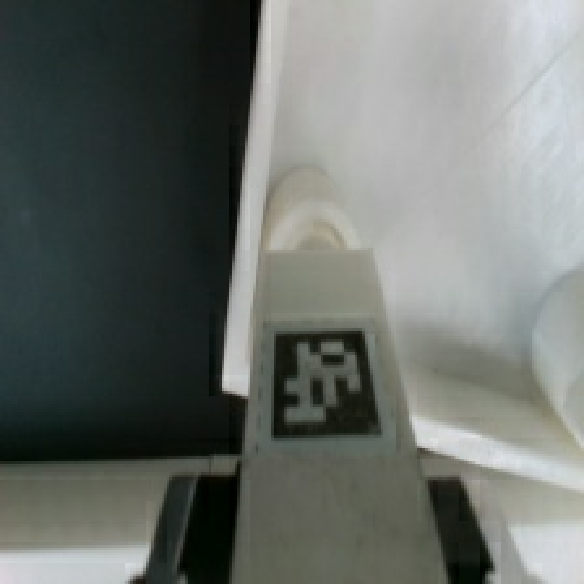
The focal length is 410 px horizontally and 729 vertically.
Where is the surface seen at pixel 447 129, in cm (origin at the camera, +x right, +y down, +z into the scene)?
(5.5, -3.2, 15.0)

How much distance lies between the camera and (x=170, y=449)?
0.547 ft

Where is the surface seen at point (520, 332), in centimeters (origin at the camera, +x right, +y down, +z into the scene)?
(9.2, 1.0, 17.0)

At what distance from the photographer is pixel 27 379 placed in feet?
0.510

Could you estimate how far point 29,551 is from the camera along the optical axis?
136 millimetres

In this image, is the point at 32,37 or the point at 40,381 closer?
the point at 32,37

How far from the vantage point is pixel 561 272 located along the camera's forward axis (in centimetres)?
16.6

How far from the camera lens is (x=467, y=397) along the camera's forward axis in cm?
17.0

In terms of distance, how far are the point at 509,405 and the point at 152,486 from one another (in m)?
0.145

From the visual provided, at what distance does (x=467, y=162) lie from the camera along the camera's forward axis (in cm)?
15.3

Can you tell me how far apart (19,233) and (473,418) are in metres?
0.173

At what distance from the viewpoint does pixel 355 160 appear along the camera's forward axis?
14.9 centimetres

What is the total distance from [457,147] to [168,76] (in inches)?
4.09

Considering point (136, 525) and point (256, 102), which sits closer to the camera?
point (256, 102)

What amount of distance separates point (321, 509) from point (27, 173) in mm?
130

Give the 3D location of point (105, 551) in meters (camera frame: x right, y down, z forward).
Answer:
(-0.064, 0.050, 0.139)

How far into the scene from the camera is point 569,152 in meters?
0.157

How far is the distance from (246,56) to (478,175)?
0.292 feet

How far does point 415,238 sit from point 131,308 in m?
0.108

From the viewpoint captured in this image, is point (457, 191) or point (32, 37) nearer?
point (32, 37)

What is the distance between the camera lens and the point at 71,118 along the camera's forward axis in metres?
0.139
